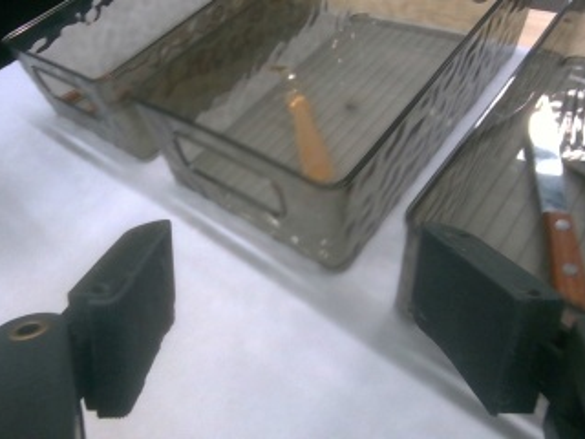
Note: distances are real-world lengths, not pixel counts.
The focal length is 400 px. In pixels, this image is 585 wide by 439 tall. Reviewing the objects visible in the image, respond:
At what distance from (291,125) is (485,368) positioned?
0.258 metres

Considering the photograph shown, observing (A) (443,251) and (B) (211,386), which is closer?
(A) (443,251)

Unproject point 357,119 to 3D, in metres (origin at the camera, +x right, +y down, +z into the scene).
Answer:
(0.048, -0.075, 0.306)

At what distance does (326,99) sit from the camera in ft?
1.068

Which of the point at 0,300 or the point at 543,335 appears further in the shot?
the point at 0,300

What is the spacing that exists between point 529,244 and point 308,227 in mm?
123

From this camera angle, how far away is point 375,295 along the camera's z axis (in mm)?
221

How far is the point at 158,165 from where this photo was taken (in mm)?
307

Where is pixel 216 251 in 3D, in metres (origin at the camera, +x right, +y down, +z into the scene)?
(-0.049, 0.020, 0.251)

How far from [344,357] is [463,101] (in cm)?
18.7

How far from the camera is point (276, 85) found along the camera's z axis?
344mm

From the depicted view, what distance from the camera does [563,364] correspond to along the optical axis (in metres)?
0.067

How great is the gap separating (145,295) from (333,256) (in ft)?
0.501

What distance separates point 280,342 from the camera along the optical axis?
0.211m

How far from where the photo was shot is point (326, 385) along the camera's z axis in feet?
0.644

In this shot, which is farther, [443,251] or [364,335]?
[364,335]

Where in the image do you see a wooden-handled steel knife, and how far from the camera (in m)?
(556, 194), 0.236 m

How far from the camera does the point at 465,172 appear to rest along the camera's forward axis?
20.5 cm
